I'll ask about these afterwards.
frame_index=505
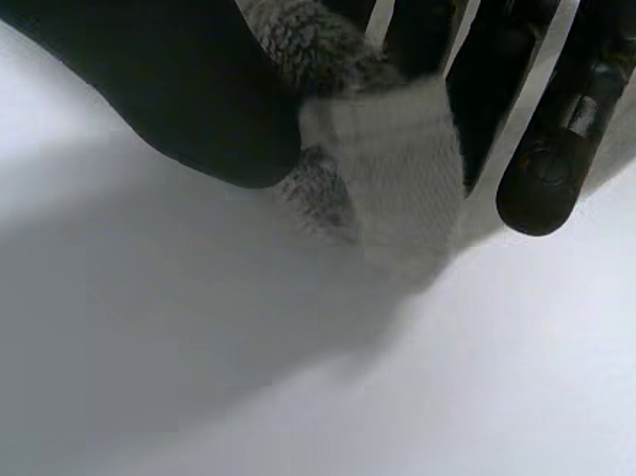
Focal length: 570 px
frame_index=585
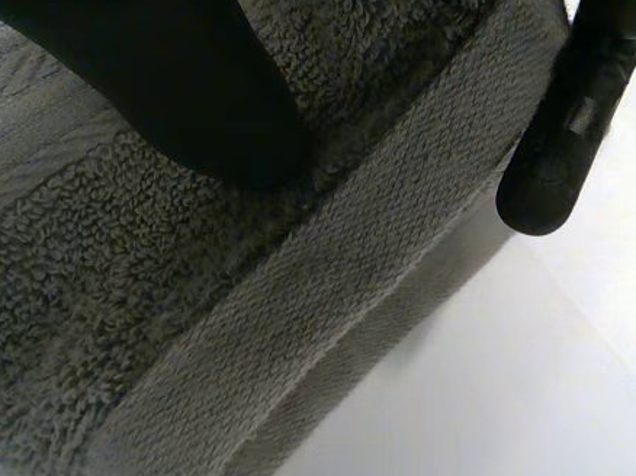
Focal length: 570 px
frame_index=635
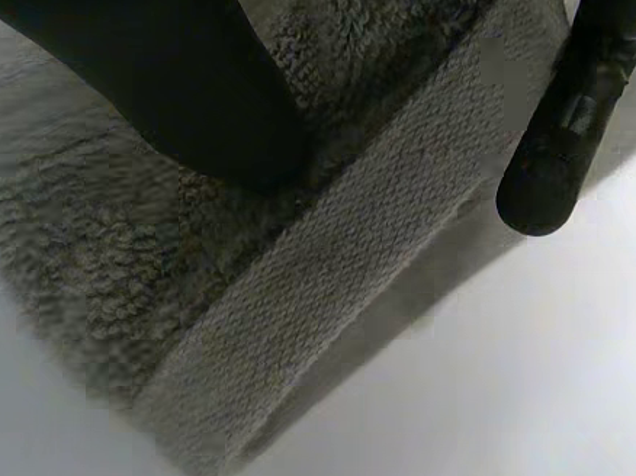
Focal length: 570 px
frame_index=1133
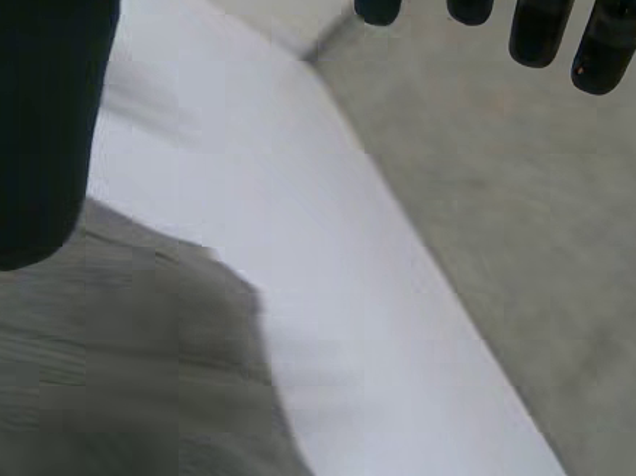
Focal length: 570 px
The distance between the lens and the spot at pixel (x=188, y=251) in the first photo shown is 158 mm.
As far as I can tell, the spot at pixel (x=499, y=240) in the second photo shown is 194 mm from the camera.
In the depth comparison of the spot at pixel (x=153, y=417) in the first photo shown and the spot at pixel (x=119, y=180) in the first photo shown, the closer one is the spot at pixel (x=153, y=417) in the first photo shown.
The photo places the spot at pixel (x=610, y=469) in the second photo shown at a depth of 167 mm.
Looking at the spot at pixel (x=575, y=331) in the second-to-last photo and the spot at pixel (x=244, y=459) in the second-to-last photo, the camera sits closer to the spot at pixel (x=244, y=459) in the second-to-last photo.
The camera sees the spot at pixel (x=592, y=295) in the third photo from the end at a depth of 203 mm.
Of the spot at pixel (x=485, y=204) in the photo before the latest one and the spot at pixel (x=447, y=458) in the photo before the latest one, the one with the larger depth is the spot at pixel (x=485, y=204) in the photo before the latest one.
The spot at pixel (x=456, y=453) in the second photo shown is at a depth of 147 mm.
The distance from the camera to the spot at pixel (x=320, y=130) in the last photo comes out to 712 mm.
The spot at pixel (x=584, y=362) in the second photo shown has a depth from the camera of 184 mm.
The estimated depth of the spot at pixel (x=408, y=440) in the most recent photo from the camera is 402 mm.
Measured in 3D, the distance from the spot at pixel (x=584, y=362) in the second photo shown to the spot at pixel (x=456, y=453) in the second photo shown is 66 mm.
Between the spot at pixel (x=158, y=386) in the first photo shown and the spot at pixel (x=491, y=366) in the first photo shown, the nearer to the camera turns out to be the spot at pixel (x=158, y=386) in the first photo shown.
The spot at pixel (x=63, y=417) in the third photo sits 126 mm from the camera.
